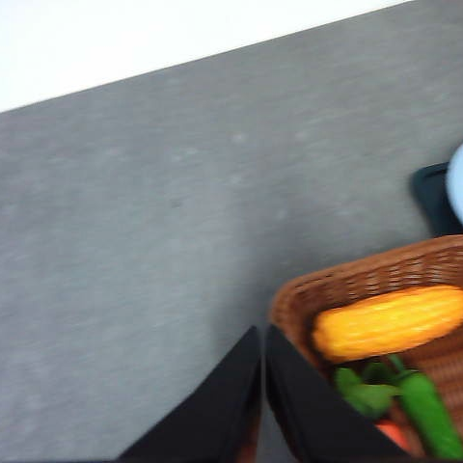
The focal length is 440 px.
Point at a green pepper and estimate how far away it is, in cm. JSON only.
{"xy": [422, 404], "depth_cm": 32.5}
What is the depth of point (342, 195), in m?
0.508
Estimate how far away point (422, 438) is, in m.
0.323
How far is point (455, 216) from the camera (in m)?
0.465
